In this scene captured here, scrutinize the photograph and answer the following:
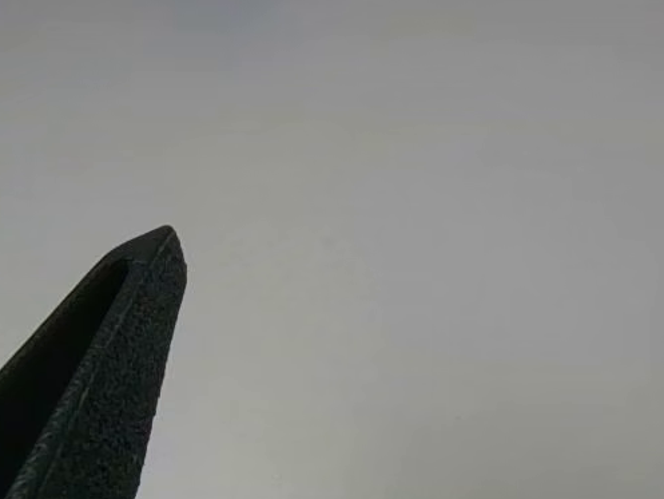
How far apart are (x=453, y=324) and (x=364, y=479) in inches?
2.53

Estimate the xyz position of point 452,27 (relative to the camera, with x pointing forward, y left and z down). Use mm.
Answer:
(431, -62, -111)

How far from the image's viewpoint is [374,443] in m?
0.255

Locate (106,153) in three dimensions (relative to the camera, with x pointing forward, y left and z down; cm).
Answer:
(38.3, 9.3, -4.0)

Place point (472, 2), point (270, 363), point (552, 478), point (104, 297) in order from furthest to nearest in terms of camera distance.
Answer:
point (472, 2) → point (270, 363) → point (552, 478) → point (104, 297)

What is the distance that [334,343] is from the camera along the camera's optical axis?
0.286m

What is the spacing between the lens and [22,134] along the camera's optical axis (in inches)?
15.78

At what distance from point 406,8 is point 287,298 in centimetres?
21.1

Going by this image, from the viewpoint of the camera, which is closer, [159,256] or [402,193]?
[159,256]

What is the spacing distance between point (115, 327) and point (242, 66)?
0.336 metres

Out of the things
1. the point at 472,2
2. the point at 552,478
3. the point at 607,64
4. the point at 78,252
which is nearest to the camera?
the point at 552,478

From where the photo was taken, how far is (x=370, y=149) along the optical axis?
0.363 m

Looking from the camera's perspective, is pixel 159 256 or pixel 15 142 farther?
pixel 15 142

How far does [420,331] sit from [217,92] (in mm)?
177

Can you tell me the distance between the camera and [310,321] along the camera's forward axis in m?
0.295

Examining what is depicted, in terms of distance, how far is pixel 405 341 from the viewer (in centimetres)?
28.1

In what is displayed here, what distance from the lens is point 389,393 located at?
0.267 meters

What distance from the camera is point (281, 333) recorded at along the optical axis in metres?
0.292

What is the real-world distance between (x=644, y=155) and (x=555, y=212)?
0.171ft

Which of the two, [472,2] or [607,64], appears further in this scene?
[472,2]

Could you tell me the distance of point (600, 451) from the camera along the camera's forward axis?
0.240 meters

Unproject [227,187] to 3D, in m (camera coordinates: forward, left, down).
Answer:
(0.355, 0.040, -0.024)

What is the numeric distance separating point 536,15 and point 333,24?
0.103 metres
